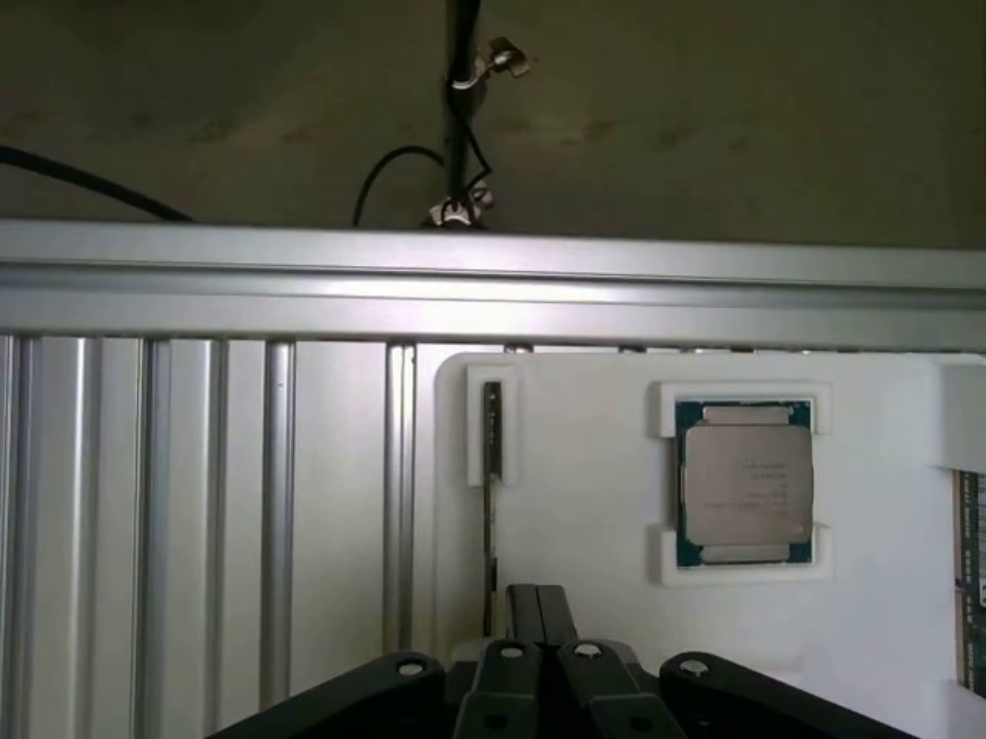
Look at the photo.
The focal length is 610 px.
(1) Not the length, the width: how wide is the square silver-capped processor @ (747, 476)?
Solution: 4.2 centimeters
